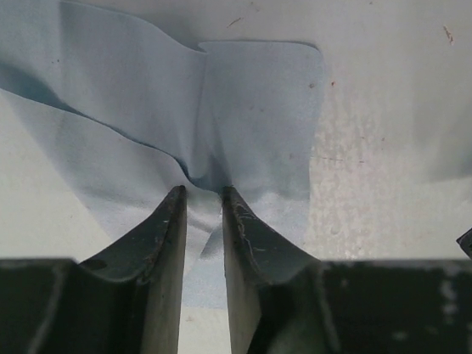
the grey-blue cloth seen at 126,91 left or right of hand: left
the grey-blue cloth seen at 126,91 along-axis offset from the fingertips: 0.8 inches
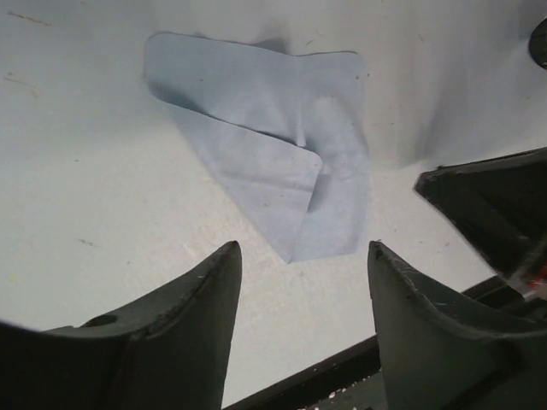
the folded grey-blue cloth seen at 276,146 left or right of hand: left
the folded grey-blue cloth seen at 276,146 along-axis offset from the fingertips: 3.3 inches
